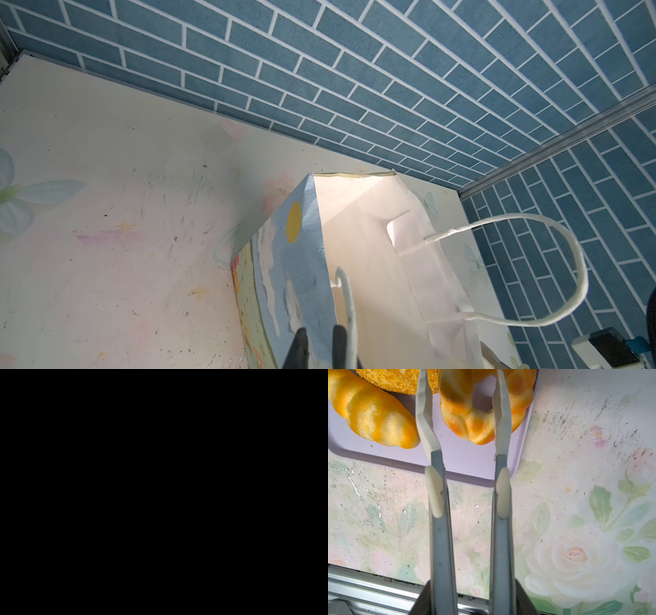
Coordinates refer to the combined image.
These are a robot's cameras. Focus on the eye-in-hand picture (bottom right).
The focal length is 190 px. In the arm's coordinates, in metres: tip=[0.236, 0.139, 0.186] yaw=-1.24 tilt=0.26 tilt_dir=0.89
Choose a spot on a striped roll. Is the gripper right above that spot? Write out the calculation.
Striped roll: pixel (368, 409)
Spot straight below the gripper: (485, 488)
Offset right in the picture ≈ -0.127 m
Offset up in the picture ≈ 0.093 m
Picture right, in the arm's axes = (cos(yaw), sin(yaw)) = (cos(-1.24), sin(-1.24)) = (0.325, -0.946)
Picture up, in the arm's axes = (-sin(yaw), cos(yaw)) = (0.946, 0.325)
Move = offset right × picture right + offset up × picture up = -0.127 × (0.325, -0.946) + 0.093 × (0.946, 0.325) = (0.047, 0.150) m
Target = tip + move = (0.236, 0.139) + (0.047, 0.150) = (0.283, 0.289) m
Distance to move = √(0.047² + 0.150²) = 0.157 m
Lined up (within 0.02 m)? 0.157 ≥ 0.02, so no
